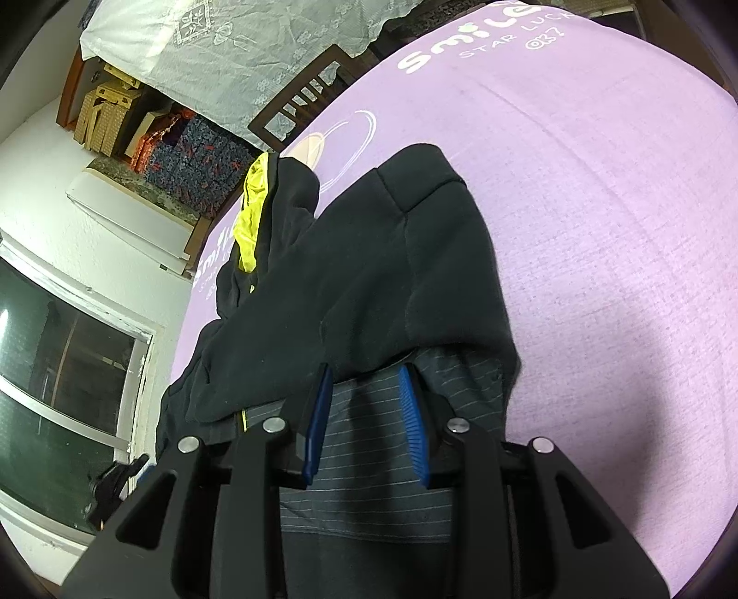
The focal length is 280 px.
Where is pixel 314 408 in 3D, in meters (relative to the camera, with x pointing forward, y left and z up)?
(0.087, 0.017, -0.034)

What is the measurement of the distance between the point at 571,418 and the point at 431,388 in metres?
0.058

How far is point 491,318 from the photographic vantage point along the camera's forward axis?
0.341 ft

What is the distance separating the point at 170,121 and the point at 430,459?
5.804 ft

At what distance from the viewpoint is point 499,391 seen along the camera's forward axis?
0.312 feet

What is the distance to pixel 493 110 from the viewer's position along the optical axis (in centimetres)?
16.6

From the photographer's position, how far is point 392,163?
16.9 cm

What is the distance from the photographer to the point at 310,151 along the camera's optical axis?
1.251 ft

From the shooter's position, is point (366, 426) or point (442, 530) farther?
point (366, 426)

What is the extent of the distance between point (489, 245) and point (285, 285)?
0.147 meters

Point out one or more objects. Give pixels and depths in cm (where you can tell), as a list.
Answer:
- window (60, 360)
- yellow-lined collar (252, 216): 33.7 cm
- purple bedsheet (599, 231): 9.1 cm
- black jacket (392, 276): 13.8 cm

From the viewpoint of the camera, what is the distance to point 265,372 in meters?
0.194

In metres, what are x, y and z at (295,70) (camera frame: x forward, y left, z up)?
(0.687, 0.230, 0.767)

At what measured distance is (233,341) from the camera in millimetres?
246

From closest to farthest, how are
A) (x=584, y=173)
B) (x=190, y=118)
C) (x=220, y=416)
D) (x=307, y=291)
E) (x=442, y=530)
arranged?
(x=442, y=530)
(x=584, y=173)
(x=307, y=291)
(x=220, y=416)
(x=190, y=118)

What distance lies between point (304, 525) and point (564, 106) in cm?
30.8

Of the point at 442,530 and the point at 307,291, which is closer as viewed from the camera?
the point at 442,530

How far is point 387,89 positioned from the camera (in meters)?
0.306
